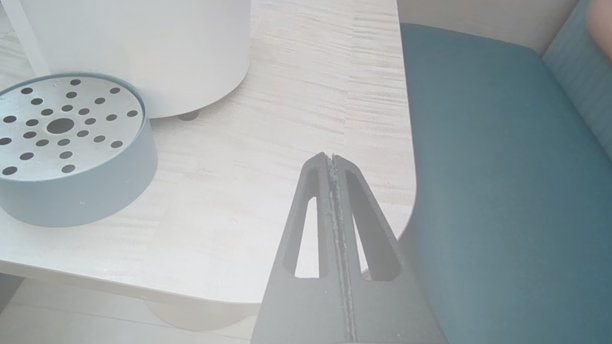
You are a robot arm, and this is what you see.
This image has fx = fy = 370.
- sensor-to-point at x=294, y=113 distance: 36.4 centimeters.
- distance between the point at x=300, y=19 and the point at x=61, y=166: 37.8 centimeters.
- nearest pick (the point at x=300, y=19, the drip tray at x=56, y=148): The drip tray at x=56, y=148.
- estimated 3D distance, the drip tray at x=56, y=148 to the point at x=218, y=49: 14.7 centimeters.
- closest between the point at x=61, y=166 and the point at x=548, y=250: The point at x=61, y=166.
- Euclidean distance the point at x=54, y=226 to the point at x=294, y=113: 22.3 centimeters.
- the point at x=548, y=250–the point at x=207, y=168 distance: 60.6 centimeters.
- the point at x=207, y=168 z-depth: 30.2 centimeters.
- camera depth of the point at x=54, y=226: 24.5 centimeters.
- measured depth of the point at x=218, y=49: 31.2 centimeters.
